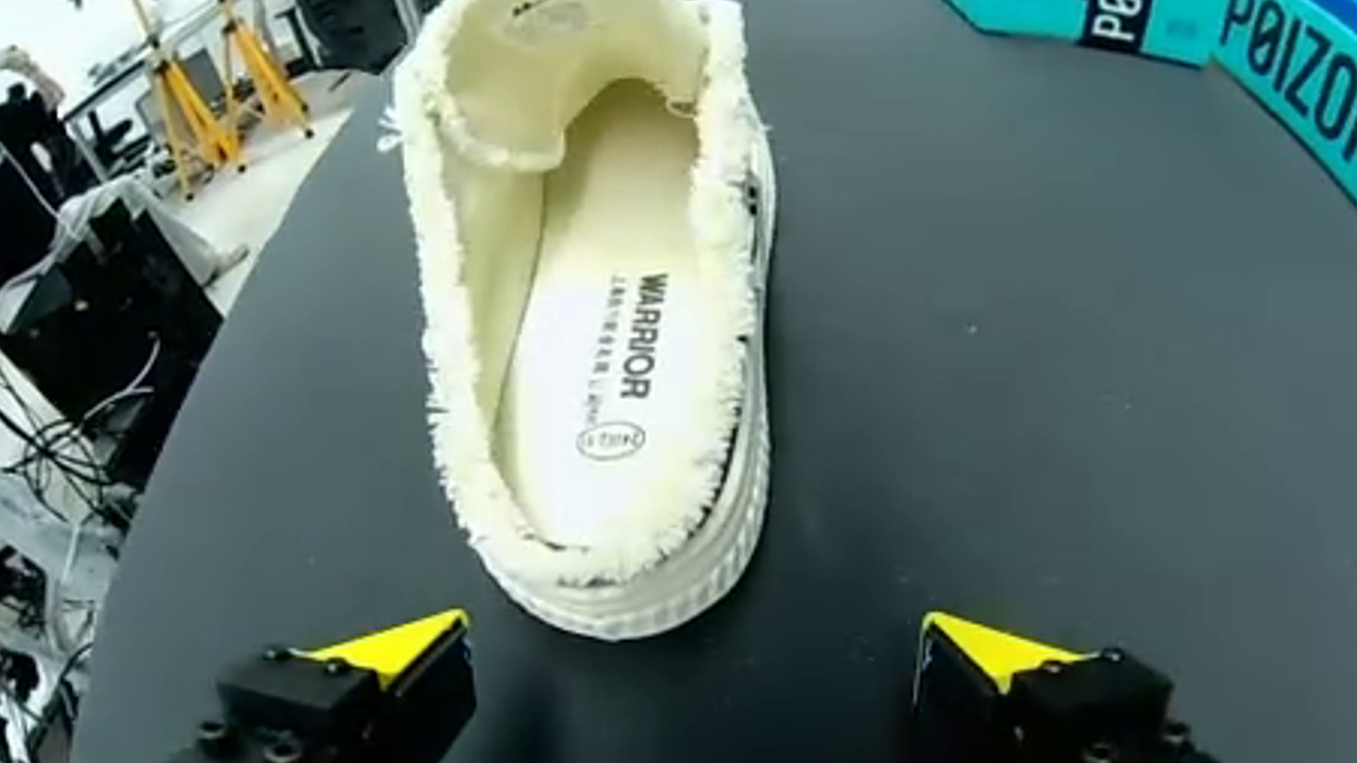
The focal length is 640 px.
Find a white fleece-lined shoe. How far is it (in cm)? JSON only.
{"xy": [589, 161], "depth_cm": 20.7}
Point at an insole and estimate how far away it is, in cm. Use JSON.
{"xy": [601, 417], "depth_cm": 15.9}
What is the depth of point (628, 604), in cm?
13.0
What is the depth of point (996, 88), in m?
0.307
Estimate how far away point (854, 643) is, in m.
0.142
